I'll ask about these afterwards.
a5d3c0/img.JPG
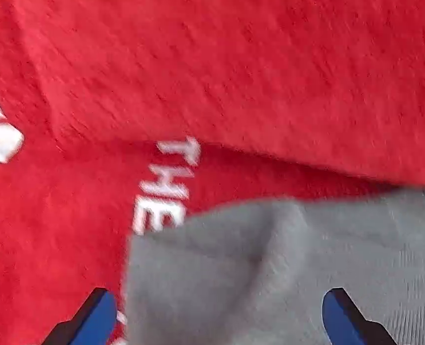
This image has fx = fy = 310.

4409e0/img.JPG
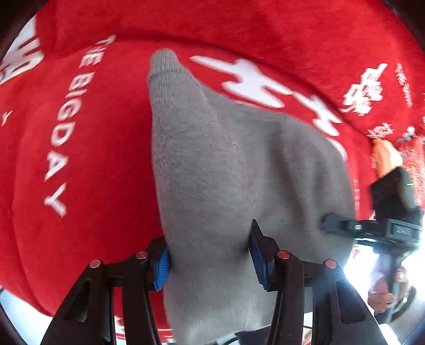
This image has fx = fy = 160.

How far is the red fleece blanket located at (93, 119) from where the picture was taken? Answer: Around 14.4 centimetres.
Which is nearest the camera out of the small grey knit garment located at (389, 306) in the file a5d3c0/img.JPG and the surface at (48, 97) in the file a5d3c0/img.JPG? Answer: That's the small grey knit garment located at (389, 306) in the file a5d3c0/img.JPG.
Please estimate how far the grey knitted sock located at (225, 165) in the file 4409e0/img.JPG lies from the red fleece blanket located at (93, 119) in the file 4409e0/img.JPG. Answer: Around 16.7 centimetres.
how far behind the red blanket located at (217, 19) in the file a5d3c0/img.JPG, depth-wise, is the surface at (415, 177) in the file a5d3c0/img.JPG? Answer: The surface at (415, 177) in the file a5d3c0/img.JPG sits 4.9 centimetres further back.
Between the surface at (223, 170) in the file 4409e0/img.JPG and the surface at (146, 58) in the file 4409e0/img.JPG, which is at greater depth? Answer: The surface at (146, 58) in the file 4409e0/img.JPG is deeper.
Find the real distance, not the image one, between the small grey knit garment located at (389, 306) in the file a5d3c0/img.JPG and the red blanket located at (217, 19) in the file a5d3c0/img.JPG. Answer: About 18.0 centimetres.
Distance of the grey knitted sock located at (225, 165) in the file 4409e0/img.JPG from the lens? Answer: 10.0 centimetres.
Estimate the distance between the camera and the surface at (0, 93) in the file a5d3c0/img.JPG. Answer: The surface at (0, 93) in the file a5d3c0/img.JPG sits about 20.0 centimetres away.
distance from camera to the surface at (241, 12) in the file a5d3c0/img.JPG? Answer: 11.0 centimetres, roughly.
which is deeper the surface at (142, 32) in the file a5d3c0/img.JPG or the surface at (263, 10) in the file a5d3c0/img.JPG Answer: That would be the surface at (142, 32) in the file a5d3c0/img.JPG.
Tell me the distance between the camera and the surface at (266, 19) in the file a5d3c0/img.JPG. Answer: Roughly 11.0 centimetres.
